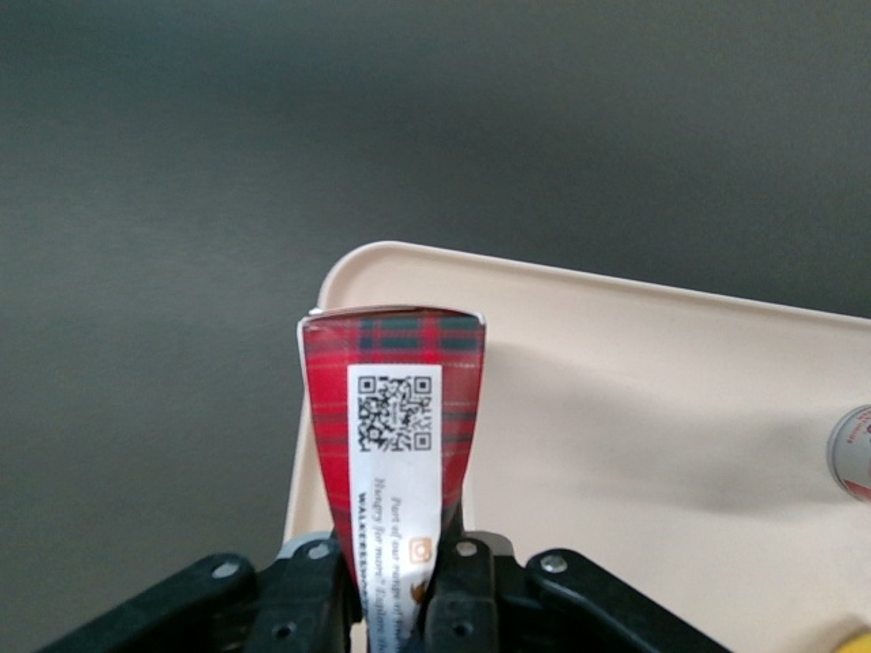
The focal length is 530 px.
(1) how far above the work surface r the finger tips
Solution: Roughly 4.3 in
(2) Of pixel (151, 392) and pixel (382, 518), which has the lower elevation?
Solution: Pixel (151, 392)
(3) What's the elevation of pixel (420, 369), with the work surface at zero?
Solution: Roughly 6.4 in
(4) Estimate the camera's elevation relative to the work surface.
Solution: Roughly 10.7 in
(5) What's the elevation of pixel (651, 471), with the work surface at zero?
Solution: Roughly 0.0 in
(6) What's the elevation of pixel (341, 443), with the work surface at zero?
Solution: Roughly 6.4 in
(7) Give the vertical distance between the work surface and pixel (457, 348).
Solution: Roughly 6.3 in
